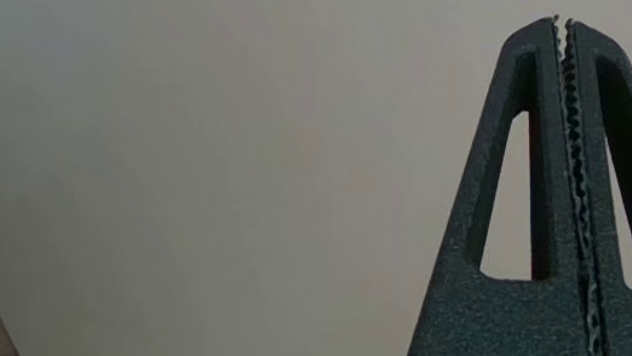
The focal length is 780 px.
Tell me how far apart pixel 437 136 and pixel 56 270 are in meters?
0.432

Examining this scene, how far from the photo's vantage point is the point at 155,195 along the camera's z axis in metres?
0.753

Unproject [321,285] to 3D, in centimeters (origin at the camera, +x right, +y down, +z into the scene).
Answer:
(1.0, 10.3, 79.7)

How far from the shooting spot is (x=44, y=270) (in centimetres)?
86.1

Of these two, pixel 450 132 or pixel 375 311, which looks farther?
pixel 375 311

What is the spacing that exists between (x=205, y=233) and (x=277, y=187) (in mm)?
102

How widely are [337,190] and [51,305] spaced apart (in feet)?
1.201

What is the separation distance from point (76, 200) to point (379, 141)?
0.299m

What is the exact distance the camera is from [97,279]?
85.5cm

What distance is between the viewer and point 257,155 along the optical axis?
0.691m

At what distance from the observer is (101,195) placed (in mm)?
768

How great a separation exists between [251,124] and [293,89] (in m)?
0.056

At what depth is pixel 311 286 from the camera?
2.623ft

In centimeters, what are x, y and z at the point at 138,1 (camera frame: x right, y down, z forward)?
(-12.8, -13.2, 60.6)

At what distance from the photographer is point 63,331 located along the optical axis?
930 mm

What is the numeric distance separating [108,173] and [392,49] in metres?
0.300

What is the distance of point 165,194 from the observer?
2.455ft

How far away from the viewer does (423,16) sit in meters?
0.557

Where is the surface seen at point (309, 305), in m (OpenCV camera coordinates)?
(-0.002, 0.126, 0.822)
